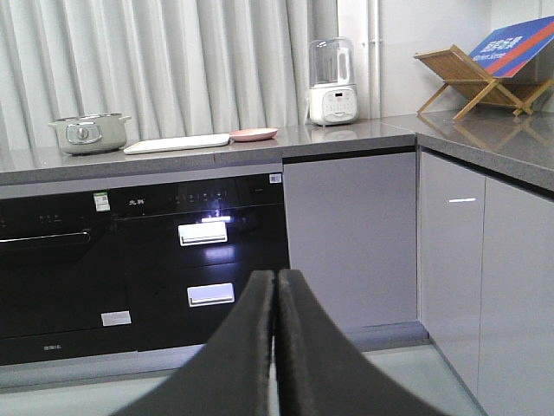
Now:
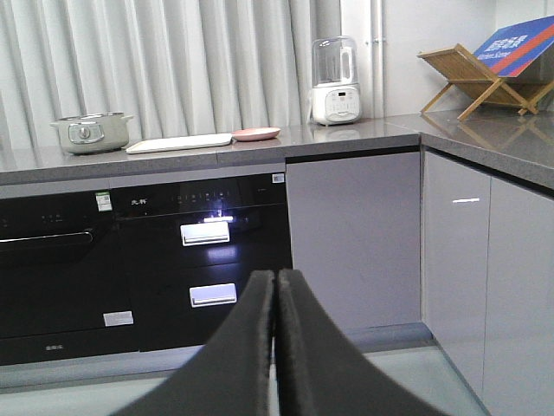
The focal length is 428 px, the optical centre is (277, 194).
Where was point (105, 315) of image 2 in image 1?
[102, 315]
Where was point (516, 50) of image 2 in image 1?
[511, 51]
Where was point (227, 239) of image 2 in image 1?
[224, 239]
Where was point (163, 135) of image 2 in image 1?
[160, 136]
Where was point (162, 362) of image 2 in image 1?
[160, 362]
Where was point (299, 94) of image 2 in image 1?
[297, 95]
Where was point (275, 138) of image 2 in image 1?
[273, 138]
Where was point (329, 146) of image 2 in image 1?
[326, 147]
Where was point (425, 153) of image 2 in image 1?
[421, 154]
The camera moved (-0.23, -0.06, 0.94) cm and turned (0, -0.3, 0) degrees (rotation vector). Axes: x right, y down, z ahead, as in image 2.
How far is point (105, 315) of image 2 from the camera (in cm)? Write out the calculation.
Match in image 1: (102, 315)
Lens distortion: small
With the camera's turn undone = (102, 315) rotated by (0, 0.3, 0) degrees = (105, 315)
Disparity in x = 105 - 105 = 0 px, too small to triangulate
Depth ≈ 155.1 cm
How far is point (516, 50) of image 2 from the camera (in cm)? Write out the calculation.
Match in image 1: (511, 51)
Lens distortion: small
With the camera's turn undone = (511, 51) rotated by (0, 0.3, 0) degrees = (514, 51)
Disparity in x = 514 - 516 = -2 px, too small to triangulate
Depth ≈ 160.6 cm
